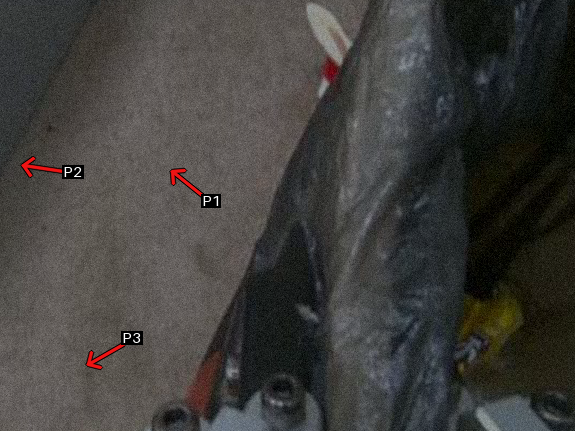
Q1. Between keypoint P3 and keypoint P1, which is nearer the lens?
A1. Keypoint P3

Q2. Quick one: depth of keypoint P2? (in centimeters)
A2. Approx. 63.9 centimetres

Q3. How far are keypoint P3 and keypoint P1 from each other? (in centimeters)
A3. Approx. 20.6 centimetres

